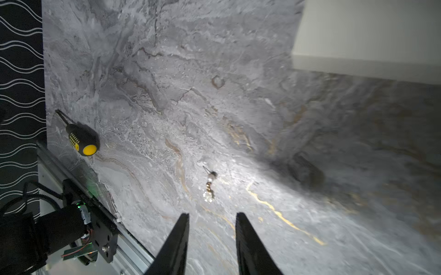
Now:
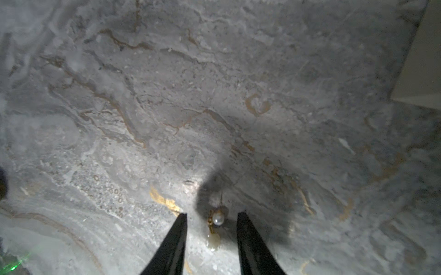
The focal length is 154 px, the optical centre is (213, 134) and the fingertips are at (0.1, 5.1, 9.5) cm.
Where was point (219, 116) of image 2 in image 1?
[198, 91]
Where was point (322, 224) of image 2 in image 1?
[257, 157]
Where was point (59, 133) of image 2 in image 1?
[122, 110]
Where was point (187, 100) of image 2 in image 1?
[181, 83]
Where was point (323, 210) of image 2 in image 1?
[258, 148]
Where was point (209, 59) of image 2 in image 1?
[191, 57]
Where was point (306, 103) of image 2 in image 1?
[245, 77]
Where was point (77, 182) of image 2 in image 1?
[130, 138]
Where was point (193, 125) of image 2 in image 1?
[185, 98]
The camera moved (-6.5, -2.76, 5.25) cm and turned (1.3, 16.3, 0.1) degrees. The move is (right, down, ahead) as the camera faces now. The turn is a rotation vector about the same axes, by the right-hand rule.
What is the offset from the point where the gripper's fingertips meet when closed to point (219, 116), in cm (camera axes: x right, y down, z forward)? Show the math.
In image 1: (198, 91)
Lens distortion: small
With the camera's turn undone = (198, 91) rotated by (-1.3, -16.3, -0.1) degrees = (151, 92)
Parallax in x = 151 − 219 = -68 px
Pixels from centre = 151 − 213 = -62 px
Depth = (focal length × move right − pixels from centre × move ahead) / parallax = (154 × (-6.5) − (-62) × 5.25) / (-68) = (-1001 − (-325.5)) / (-68) = -675.5 / (-68) = 9.9 cm
Right of the camera = (x − centre x) × depth / focal length = (219 − 213) × 9.9 / 154 = 0.4 cm
Down from the camera = (y − centre y) × depth / focal length = (116 − 134) × 9.9 / 154 = -1.2 cm
Offset = (right, down, depth) − fingertips = (0.4, -1.2, 9.9) − (0.1, 5.1, 9.5) = (0.3, -6.3, 0.4) cm
Between the fingers? no
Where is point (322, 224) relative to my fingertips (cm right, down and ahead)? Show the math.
In image 1: (257, 157)
Lens distortion: small
With the camera's turn undone = (257, 157) rotated by (-1.3, -16.3, -0.1) degrees = (212, 160)
Parallax in x = 212 − 322 = -110 px
Pixels from centre = 212 − 213 = -1 px
Depth = (focal length × move right − pixels from centre × move ahead) / parallax = (154 × (-6.5) − (-1) × 5.25) / (-110) = (-1001 − (-5.25)) / (-110) = -995.75 / (-110) = 9.1 cm
Right of the camera ≈ 6.4 cm
Down from the camera ≈ 4.9 cm
Offset = (right, down, depth) − fingertips = (6.4, 4.9, 9.1) − (0.1, 5.1, 9.5) = (6.3, -0.2, -0.4) cm
Between the fingers? no
